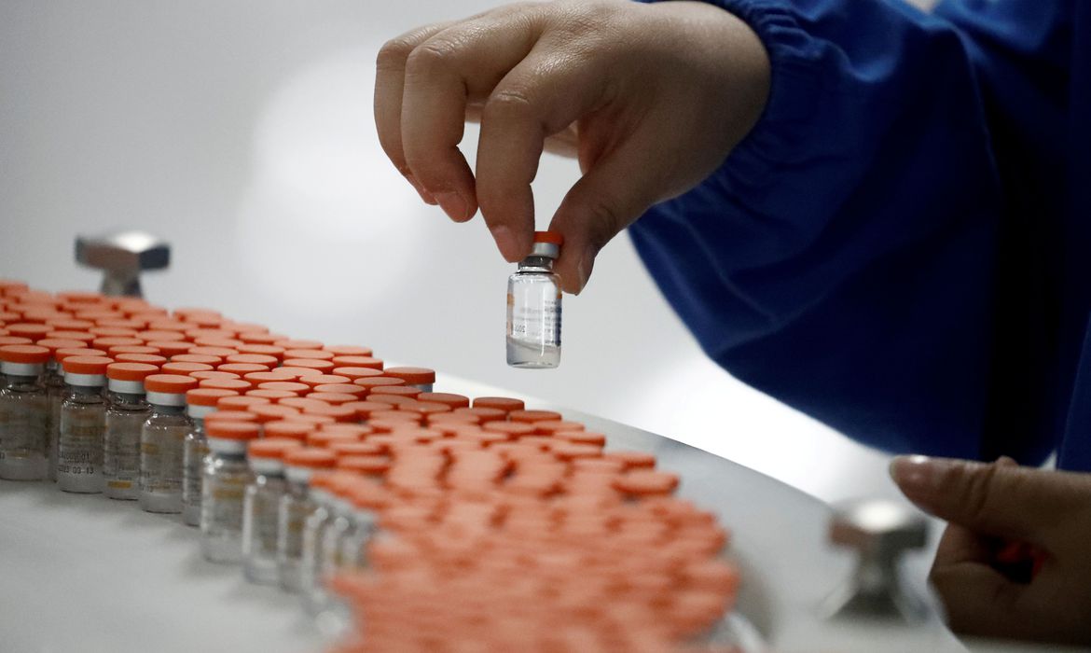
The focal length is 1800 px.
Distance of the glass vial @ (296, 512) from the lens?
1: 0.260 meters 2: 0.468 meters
2: 0.468 meters
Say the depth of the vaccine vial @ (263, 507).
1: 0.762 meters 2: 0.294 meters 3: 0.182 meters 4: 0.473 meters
4: 0.473 meters
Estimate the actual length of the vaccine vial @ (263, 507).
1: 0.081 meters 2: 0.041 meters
2: 0.041 meters
